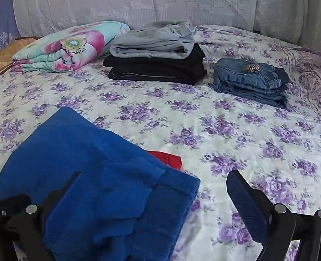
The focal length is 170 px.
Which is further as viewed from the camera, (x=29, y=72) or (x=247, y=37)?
(x=247, y=37)

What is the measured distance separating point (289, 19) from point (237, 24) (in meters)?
0.272

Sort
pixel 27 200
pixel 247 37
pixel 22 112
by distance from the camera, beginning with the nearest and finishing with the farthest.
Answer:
pixel 27 200, pixel 22 112, pixel 247 37

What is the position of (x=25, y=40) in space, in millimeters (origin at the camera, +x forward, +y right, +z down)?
(684, -790, -514)

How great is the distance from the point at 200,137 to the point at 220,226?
15.3 cm

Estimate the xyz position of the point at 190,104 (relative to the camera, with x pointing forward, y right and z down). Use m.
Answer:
(0.366, 0.065, -0.056)

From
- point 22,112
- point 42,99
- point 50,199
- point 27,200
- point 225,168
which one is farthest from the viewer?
point 42,99

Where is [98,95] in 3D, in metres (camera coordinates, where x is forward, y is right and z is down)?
(0.389, -0.146, -0.083)

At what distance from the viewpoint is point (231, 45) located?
58.3 centimetres

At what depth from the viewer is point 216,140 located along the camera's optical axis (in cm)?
28.4

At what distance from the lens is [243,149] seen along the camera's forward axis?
0.264m

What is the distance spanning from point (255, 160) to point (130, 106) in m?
0.258

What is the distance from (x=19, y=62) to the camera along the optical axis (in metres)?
0.536

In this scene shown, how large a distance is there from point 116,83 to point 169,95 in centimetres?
15.4

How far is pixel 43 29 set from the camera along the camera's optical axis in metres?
0.803

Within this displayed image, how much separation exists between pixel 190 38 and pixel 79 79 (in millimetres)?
341

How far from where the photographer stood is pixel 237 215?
174 millimetres

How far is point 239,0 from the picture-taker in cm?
52.4

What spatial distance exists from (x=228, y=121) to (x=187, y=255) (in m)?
0.257

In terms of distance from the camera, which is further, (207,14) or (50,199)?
(207,14)

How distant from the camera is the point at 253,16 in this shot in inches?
21.68

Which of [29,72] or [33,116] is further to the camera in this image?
[29,72]

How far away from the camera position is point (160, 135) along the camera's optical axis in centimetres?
28.3
